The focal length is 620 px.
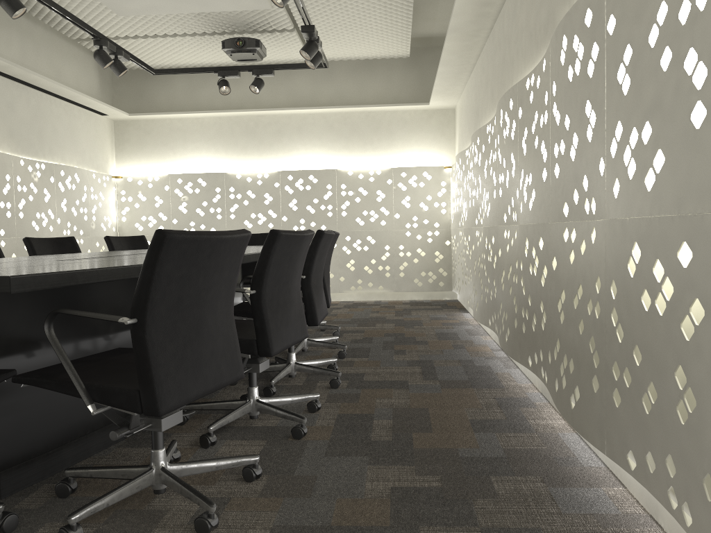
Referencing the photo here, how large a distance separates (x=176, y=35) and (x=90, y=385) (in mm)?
4625

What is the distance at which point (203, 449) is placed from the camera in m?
2.13

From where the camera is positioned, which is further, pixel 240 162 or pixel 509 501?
pixel 240 162

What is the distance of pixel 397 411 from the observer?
8.28ft

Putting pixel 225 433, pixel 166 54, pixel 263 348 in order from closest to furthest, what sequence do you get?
pixel 263 348
pixel 225 433
pixel 166 54

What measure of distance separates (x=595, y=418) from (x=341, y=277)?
498 cm

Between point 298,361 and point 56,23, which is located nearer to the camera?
point 298,361

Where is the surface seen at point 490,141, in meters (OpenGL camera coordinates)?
(0.82, 0.76, -3.74)

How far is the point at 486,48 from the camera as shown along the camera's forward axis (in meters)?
4.22

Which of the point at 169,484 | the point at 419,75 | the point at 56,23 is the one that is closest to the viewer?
the point at 169,484

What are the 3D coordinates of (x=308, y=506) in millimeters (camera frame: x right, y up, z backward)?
(-127, -650, -1667)

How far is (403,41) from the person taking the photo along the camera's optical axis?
18.7ft

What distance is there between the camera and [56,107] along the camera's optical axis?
5604 millimetres

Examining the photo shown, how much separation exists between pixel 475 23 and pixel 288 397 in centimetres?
266

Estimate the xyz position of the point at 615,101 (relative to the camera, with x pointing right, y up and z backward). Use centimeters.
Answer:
(66, 42, -157)

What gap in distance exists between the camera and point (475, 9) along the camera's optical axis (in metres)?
3.58

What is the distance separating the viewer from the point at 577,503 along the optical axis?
5.40ft

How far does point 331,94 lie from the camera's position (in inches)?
258

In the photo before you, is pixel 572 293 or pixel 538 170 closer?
pixel 572 293

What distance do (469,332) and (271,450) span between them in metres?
2.62

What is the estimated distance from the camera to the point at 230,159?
6672 millimetres

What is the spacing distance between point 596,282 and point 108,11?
14.6ft

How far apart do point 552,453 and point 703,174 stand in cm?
119
